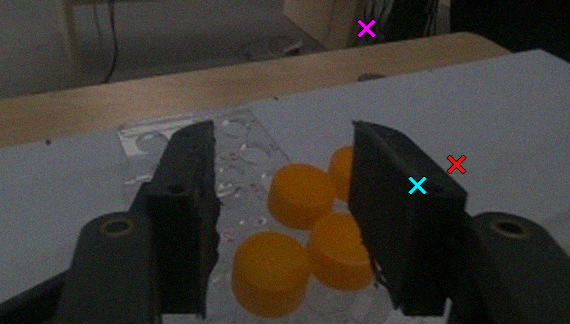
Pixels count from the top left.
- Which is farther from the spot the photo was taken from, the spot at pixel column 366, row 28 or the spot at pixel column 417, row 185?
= spot at pixel column 366, row 28
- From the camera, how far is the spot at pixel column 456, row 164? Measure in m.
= 0.371
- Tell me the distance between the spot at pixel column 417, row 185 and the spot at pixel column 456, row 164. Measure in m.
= 0.315
